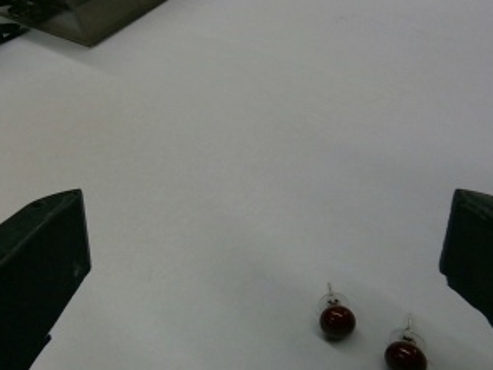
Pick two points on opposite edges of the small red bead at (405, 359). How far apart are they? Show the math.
Actual span ≈ 1.1 cm
Opposite edges: (385, 359), (425, 359)
Span in the image = 425 − 385 = 40 px
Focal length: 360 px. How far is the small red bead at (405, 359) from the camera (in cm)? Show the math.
Distance from the camera = focal length × actual span ÷ span in the image = 360 × 1.1 ÷ 40 = 9.9 cm
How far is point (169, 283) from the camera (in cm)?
14.9
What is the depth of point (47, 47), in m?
0.342
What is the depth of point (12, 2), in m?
0.363
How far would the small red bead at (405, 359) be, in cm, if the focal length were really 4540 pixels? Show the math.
Distance from the camera = focal length × actual span ÷ span in the image = 4540 × 1.1 ÷ 40 = 124.8 cm
